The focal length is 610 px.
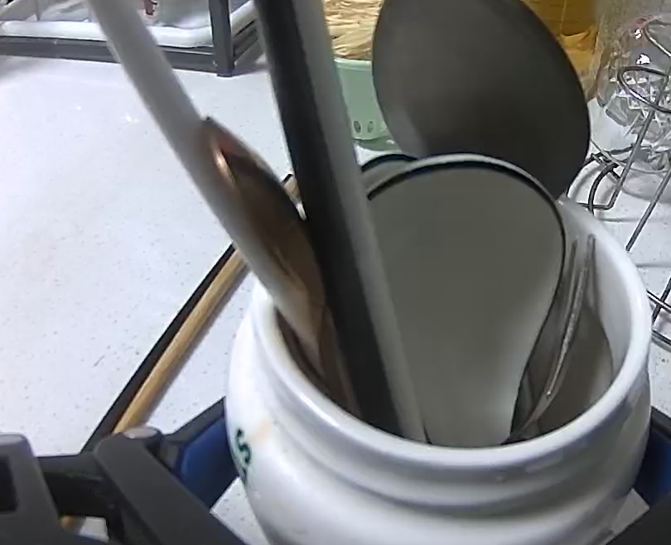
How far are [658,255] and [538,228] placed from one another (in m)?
0.214

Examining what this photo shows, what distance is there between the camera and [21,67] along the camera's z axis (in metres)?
0.434

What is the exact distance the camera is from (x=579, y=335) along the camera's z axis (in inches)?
3.73

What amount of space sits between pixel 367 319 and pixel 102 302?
21.2 centimetres

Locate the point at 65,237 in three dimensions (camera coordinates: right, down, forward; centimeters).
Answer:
(-13.9, -1.7, 29.3)

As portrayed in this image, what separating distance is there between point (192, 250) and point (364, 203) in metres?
0.217

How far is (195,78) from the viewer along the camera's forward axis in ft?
1.308

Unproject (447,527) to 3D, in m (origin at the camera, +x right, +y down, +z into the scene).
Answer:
(0.014, 0.033, 0.074)

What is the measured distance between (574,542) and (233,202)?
65mm

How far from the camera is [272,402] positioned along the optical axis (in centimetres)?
8.5

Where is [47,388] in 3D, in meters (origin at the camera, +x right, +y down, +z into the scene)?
(-0.120, 0.048, 0.231)

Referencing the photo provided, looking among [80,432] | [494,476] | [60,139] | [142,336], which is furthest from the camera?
[60,139]

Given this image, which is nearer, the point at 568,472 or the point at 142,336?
the point at 568,472

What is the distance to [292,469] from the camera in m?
0.083

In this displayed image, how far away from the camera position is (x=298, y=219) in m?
0.077

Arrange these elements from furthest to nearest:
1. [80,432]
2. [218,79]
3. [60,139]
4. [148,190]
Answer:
1. [218,79]
2. [60,139]
3. [148,190]
4. [80,432]

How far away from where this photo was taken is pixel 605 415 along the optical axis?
0.075 m

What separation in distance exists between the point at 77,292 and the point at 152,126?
0.440 feet

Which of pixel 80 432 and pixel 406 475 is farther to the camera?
pixel 80 432

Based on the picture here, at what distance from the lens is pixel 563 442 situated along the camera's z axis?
7.2cm

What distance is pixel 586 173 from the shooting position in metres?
0.313

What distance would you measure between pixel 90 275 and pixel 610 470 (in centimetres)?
25.0

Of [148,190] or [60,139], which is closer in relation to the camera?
[148,190]
